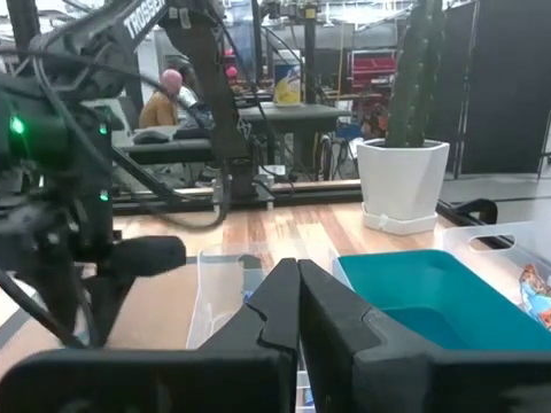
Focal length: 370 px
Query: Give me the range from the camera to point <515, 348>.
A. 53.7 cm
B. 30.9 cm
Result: B
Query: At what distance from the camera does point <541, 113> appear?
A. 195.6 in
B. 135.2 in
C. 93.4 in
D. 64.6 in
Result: B
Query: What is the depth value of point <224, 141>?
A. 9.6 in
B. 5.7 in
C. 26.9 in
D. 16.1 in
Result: C
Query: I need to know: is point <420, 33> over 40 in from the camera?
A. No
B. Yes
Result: A
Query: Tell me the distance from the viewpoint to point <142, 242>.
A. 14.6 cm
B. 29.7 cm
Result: B
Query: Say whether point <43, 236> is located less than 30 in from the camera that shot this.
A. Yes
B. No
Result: A
